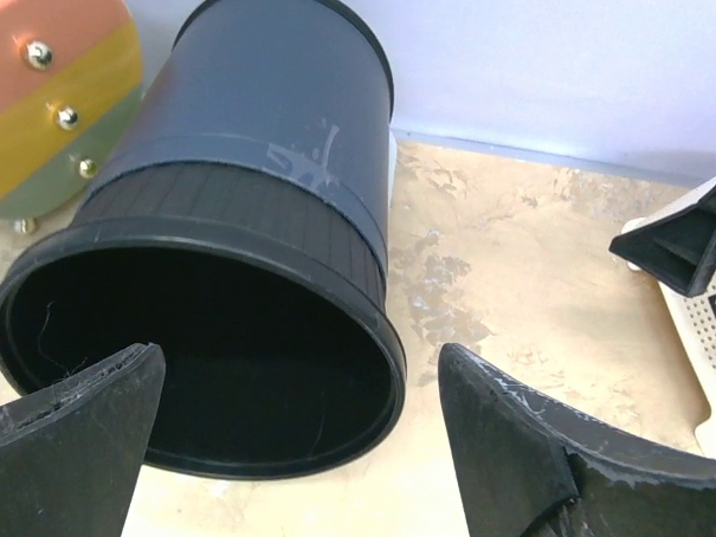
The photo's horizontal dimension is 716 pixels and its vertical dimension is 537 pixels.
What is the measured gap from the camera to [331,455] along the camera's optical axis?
0.354 meters

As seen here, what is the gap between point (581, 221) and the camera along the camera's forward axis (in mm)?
732

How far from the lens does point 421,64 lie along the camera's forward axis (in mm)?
635

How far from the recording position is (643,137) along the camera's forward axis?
2.486ft

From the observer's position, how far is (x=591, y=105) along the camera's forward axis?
69.9cm

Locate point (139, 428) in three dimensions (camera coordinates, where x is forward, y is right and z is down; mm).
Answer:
(125, -56, 41)

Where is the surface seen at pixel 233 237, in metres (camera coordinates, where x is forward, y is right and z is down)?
(0.219, -0.054, -0.014)

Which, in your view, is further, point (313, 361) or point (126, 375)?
point (313, 361)

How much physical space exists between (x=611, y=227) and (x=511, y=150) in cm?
17.6

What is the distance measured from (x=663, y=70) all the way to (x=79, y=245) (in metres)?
0.697

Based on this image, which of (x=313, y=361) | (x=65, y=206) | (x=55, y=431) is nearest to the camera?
(x=55, y=431)

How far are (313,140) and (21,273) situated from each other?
0.173 metres

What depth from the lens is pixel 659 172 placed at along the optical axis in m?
0.811

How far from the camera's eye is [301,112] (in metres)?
0.323

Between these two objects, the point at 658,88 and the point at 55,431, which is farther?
the point at 658,88

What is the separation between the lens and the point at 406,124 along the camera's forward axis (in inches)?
28.61

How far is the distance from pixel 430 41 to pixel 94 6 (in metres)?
0.364

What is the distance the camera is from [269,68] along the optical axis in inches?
13.82

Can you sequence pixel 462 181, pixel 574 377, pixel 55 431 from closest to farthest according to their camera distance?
1. pixel 55 431
2. pixel 574 377
3. pixel 462 181

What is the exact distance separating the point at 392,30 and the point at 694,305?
1.605 ft

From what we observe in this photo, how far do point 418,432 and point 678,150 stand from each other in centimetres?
58.7

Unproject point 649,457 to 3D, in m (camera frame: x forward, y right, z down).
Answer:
(0.072, 0.040, 0.026)

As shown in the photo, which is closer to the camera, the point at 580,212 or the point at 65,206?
the point at 65,206
